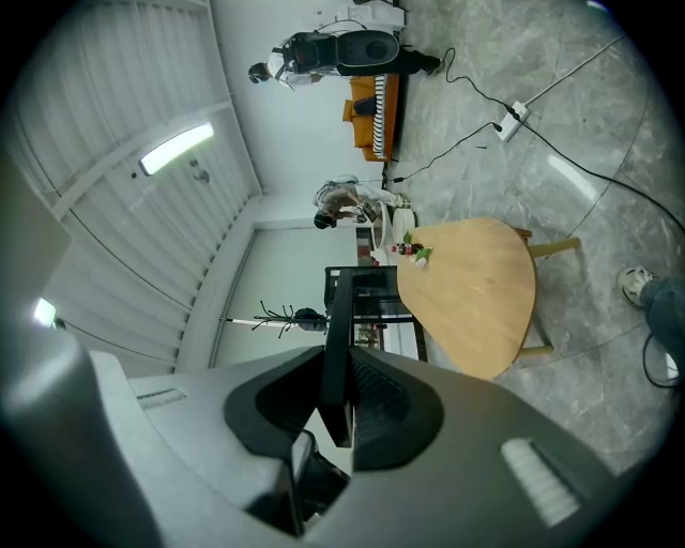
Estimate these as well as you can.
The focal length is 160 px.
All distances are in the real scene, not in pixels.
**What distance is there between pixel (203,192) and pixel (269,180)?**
Straight line: 1499 millimetres.

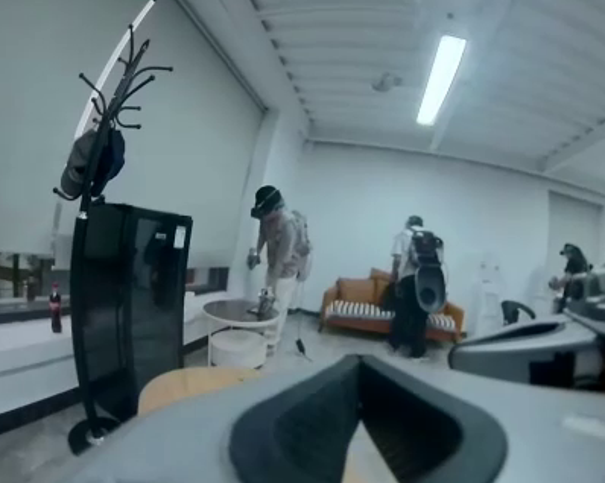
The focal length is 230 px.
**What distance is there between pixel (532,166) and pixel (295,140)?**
Straight line: 3778 millimetres.

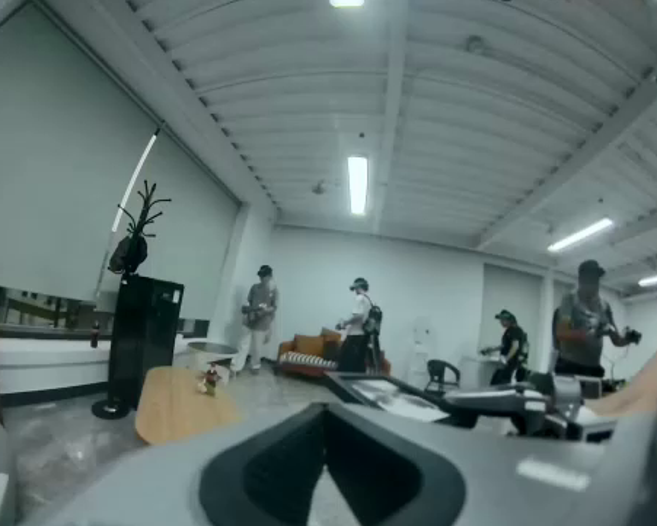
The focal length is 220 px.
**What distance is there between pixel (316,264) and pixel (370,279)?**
Straight line: 1027 millimetres.

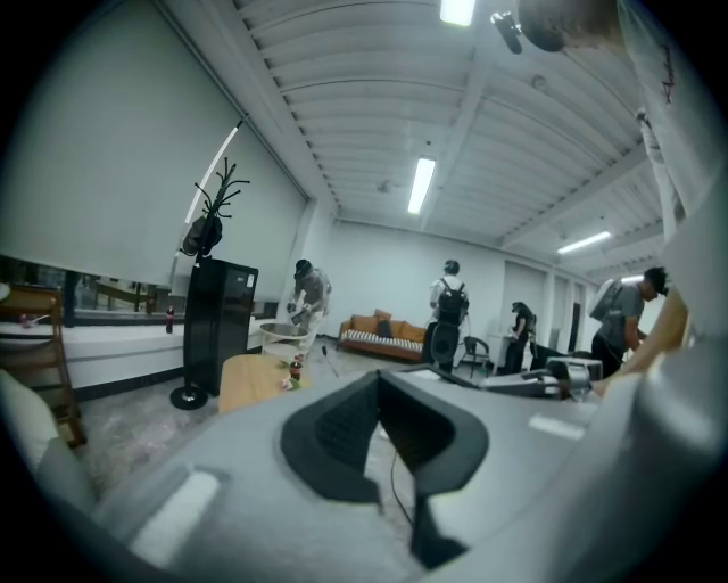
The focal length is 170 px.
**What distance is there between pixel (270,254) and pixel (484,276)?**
Straight line: 4209 millimetres.

